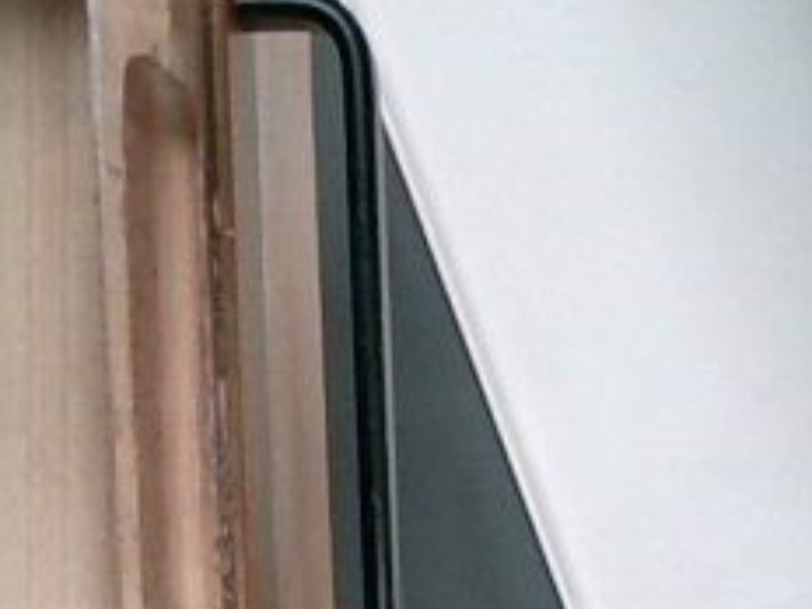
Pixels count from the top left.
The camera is 55.5 cm above the table.
